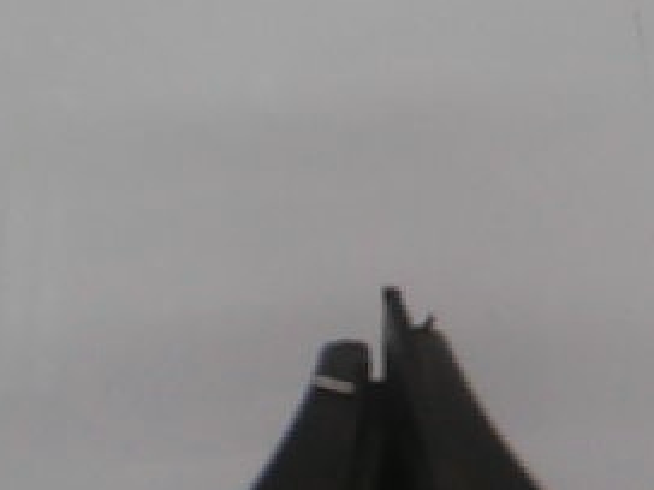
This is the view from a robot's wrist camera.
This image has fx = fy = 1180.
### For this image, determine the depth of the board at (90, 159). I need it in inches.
14.0

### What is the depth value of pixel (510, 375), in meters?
0.360

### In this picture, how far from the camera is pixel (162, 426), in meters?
0.372

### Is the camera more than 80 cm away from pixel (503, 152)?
No.

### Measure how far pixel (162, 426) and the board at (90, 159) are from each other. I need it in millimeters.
84

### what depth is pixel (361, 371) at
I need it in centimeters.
10.6

